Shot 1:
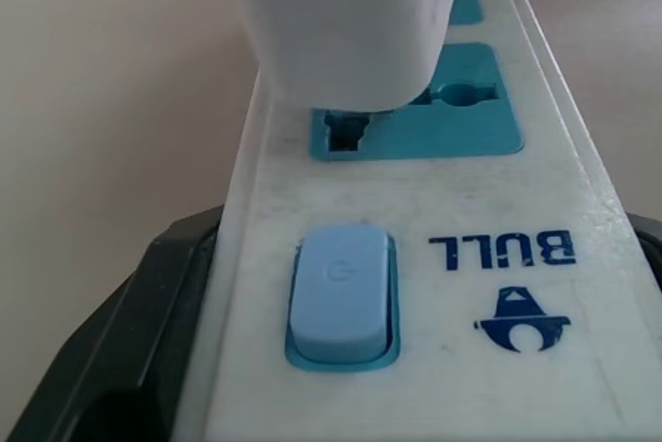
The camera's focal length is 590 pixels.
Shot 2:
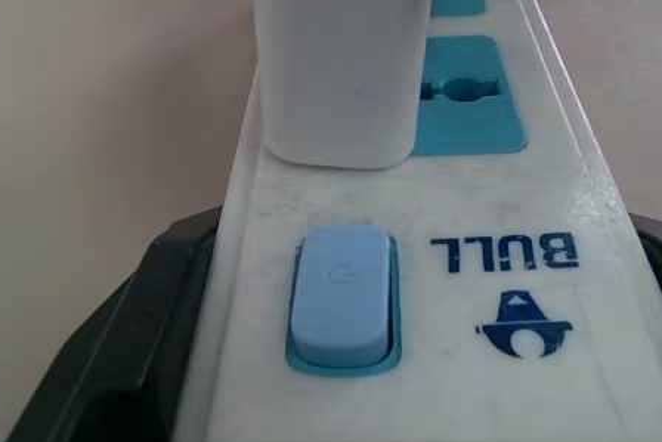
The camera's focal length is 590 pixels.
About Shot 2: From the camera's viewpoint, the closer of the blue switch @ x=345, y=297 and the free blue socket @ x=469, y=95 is the blue switch.
